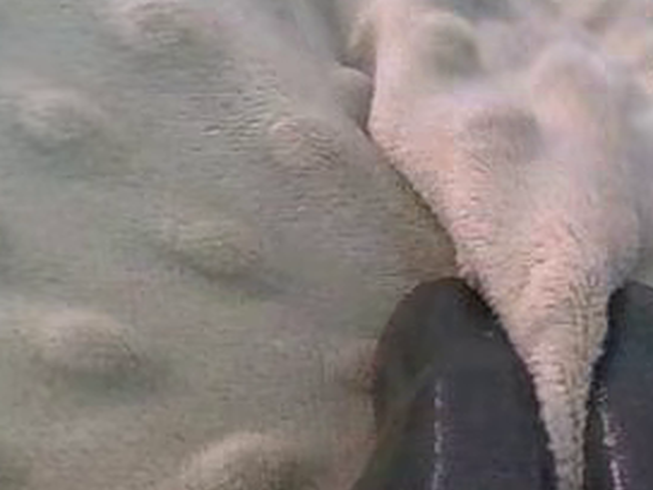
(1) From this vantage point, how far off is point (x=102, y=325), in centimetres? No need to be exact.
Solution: 9 cm
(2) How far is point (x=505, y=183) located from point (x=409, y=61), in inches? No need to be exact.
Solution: 1 in
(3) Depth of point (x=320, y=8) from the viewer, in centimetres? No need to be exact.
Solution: 13 cm
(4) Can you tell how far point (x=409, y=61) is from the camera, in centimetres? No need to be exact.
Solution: 12 cm
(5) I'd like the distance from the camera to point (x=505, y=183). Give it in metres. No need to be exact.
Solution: 0.10 m
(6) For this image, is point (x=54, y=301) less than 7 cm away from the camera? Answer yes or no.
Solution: no
